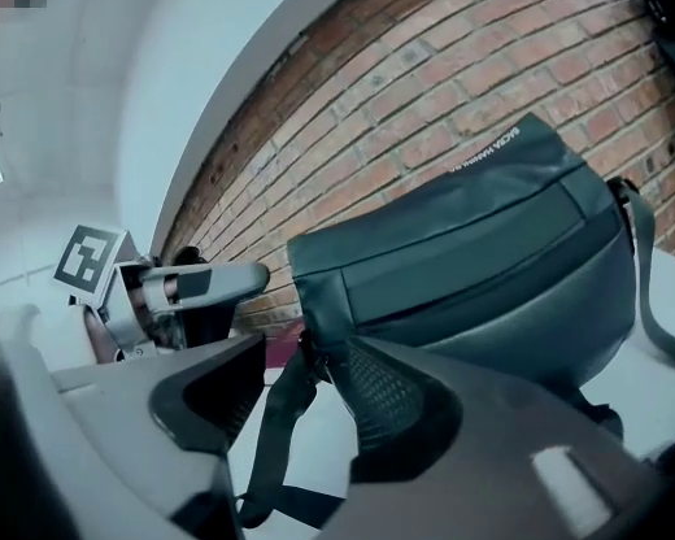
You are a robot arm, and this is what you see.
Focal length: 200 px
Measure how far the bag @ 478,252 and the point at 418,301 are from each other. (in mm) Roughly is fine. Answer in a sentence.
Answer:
The distance is about 56 millimeters.
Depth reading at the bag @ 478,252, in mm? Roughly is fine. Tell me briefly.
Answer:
About 130 millimeters from the camera.
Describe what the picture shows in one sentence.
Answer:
A wrist camera view shows gripper jaws in front of a dark bag with straps on a white surface, with a brick wall behind it and another gripper-like device with a square marker at the left.
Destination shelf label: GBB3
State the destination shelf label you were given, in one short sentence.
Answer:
The destination shelf label is GBB3.
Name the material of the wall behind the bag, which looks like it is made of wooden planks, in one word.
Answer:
Brick
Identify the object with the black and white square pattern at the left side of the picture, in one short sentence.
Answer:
It is a square fiducial marker mounted on another gripper-like device.
